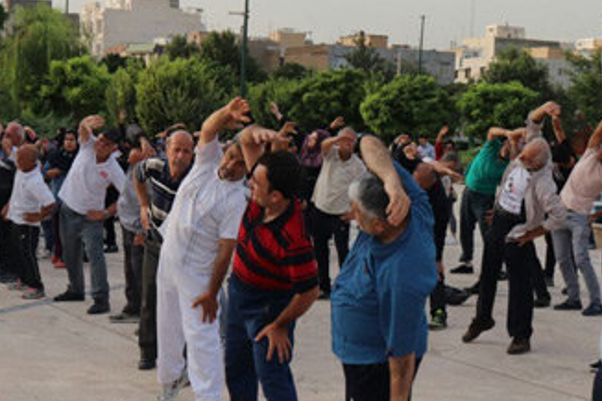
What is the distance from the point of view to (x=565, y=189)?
8943 mm

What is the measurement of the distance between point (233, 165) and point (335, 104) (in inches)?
1996

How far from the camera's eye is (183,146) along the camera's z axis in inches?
278

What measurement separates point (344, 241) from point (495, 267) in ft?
8.41

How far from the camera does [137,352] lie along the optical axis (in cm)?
816

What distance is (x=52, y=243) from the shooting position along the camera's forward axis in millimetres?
13530

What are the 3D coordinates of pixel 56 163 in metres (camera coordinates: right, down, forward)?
(-3.19, -0.48, 13.74)

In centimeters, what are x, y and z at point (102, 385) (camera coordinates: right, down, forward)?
(-134, 125, 710)

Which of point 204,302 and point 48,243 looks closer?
point 204,302

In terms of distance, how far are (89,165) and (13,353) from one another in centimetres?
237

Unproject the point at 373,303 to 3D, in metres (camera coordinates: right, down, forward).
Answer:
(0.29, 0.41, 4.04)

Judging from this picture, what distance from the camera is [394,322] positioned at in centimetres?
386

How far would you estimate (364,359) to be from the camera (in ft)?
13.4

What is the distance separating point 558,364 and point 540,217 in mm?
1232

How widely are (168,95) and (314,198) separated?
1563 inches

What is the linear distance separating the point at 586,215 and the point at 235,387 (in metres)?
5.29

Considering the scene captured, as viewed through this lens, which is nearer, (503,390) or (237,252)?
(237,252)

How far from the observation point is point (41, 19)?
58.5 m

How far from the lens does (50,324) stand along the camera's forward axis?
9202mm

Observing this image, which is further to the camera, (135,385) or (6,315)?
(6,315)

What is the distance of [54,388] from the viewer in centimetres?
696

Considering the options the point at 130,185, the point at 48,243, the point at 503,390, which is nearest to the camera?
the point at 503,390

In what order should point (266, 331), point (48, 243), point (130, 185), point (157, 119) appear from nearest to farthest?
point (266, 331)
point (130, 185)
point (48, 243)
point (157, 119)
